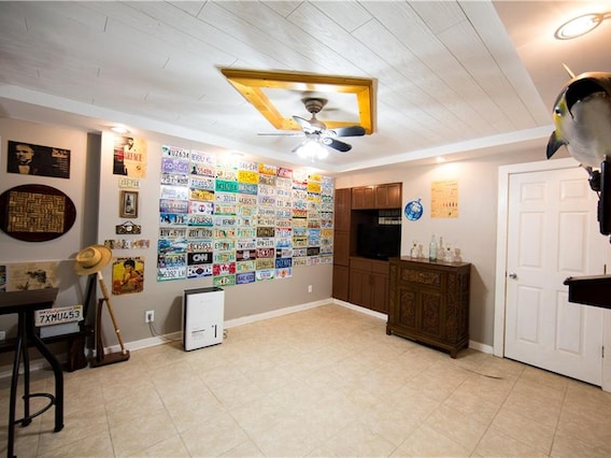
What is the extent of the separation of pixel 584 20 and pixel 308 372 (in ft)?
9.91

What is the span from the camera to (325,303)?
497 centimetres

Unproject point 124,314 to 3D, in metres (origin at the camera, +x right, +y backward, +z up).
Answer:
(-1.98, -3.16, -0.94)

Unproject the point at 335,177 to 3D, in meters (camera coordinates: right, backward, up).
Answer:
(0.57, -5.11, 0.95)

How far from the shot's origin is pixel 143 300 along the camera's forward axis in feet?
10.8

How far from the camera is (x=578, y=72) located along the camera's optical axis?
151 cm

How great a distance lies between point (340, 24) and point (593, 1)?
3.53ft

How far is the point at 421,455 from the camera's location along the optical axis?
1.69 m

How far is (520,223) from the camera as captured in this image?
9.55 feet

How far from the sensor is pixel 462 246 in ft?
11.2

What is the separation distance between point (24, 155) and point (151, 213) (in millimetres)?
1143

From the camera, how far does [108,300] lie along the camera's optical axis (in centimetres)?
294

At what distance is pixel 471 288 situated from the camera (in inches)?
130

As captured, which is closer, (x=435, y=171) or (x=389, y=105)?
(x=389, y=105)

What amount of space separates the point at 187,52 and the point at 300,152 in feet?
3.84

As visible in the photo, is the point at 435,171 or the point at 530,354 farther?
the point at 435,171

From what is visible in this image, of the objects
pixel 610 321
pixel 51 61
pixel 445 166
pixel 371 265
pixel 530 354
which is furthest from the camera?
pixel 371 265

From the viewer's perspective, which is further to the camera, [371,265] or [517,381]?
[371,265]

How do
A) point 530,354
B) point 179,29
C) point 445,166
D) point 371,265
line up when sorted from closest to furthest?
point 179,29, point 530,354, point 445,166, point 371,265

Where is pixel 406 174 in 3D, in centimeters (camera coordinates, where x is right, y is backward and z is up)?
(152, -406, 81)

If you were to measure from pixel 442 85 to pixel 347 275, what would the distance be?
3.44m

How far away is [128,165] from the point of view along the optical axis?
10.4 ft

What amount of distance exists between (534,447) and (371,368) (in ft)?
4.30
